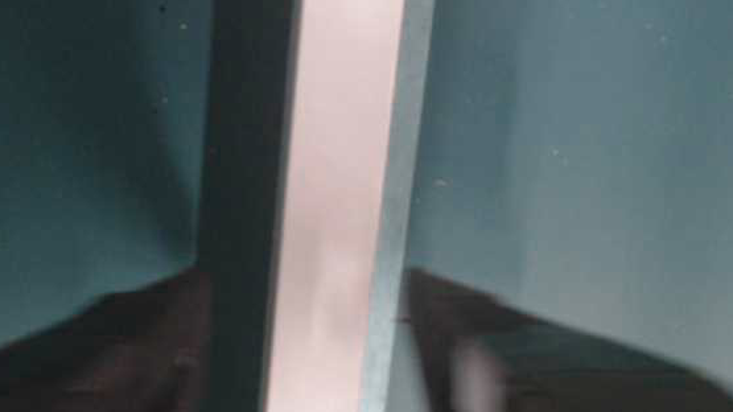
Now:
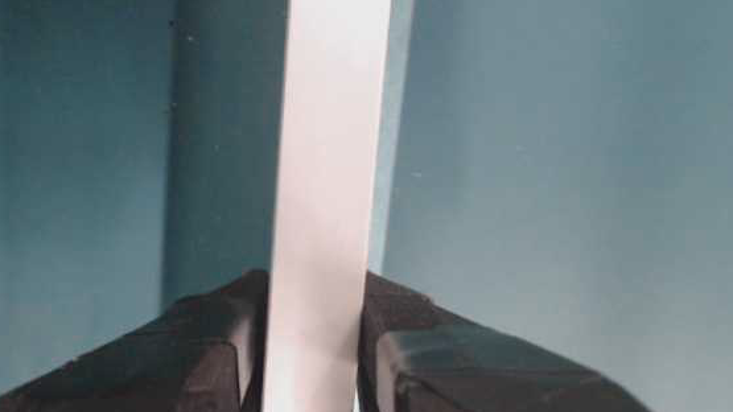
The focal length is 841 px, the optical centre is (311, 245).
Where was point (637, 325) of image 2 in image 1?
[698, 337]
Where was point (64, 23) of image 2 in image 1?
out of view
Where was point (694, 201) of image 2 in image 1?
out of view
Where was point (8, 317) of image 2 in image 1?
out of view
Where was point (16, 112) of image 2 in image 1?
out of view
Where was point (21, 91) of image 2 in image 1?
out of view
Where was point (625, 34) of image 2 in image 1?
out of view
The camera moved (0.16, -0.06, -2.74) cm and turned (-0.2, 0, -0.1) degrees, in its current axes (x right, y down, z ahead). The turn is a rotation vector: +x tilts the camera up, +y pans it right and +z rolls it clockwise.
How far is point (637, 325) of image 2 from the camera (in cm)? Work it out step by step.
In image 1: (698, 337)
Lens distortion: small
With the camera's turn undone = (698, 337) rotated by (0.2, 0, 0.1) degrees = (698, 335)
Parallax in x = 698 − 637 = 61 px
Pixels from centre = 698 − 311 = 387 px
Depth = (focal length × move right − pixels from centre × move ahead) / parallax = (841 × 0.16 − 387 × (-2.74)) / 61 = (134.56 − (-1060.38)) / 61 = 1194.94 / 61 = 19.6 cm
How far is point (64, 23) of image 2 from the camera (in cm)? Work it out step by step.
In image 1: out of view, so can't triangulate
Depth by eye ≈ 17.3 cm
